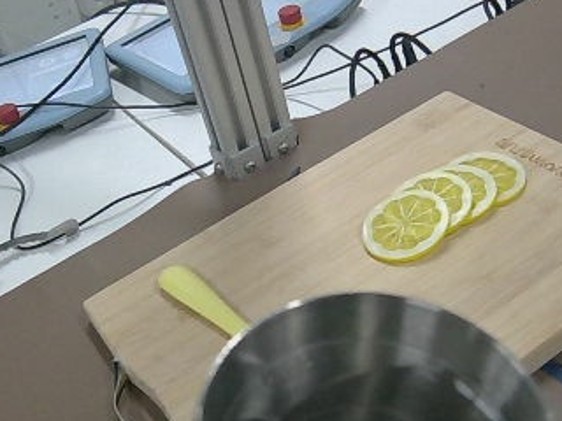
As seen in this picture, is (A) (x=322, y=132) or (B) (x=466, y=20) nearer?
(A) (x=322, y=132)

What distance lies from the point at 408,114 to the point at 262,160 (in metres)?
0.120

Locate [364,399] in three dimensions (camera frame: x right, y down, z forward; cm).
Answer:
(2.6, 6.0, 25.6)

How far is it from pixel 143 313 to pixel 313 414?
0.957ft

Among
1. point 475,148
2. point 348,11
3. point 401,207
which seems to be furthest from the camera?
point 348,11

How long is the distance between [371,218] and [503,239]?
0.285 ft

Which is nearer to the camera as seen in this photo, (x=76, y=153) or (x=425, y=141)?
(x=425, y=141)

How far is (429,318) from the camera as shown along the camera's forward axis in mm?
251

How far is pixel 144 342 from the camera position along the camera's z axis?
508 mm

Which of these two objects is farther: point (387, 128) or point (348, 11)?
point (348, 11)

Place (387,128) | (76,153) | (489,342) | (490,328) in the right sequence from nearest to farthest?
(489,342)
(490,328)
(387,128)
(76,153)

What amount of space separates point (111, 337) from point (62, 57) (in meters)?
0.683

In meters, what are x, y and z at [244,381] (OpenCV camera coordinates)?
(-0.011, 0.051, 0.244)

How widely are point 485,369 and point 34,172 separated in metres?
0.793

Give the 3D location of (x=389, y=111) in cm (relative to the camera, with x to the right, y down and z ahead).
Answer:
(9.0, -8.2, 67.9)

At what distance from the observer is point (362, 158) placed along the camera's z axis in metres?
0.610

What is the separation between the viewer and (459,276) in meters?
0.492

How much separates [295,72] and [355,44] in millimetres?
89

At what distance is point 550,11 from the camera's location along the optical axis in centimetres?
75.5

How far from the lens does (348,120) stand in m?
0.677

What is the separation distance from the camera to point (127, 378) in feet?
1.649

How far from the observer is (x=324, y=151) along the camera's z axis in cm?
64.7

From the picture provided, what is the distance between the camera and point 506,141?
586mm
